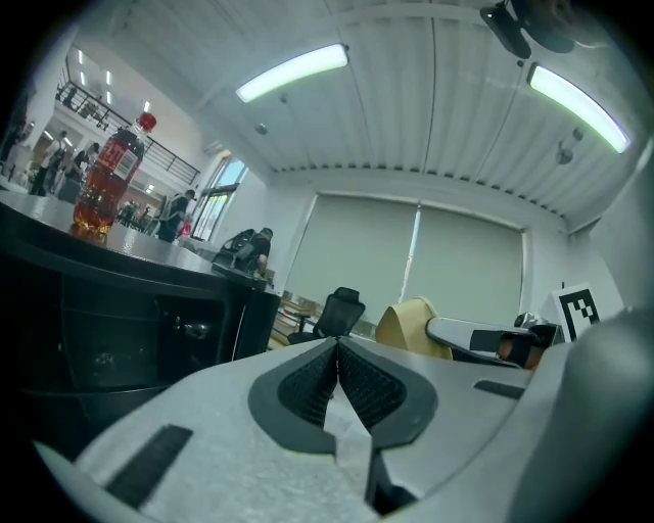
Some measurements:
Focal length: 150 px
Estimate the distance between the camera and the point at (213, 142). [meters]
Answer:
Around 4.11 m.
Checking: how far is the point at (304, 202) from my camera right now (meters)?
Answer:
Around 2.49 m.
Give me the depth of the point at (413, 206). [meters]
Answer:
Around 2.05 m.
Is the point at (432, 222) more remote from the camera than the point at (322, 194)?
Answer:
No.
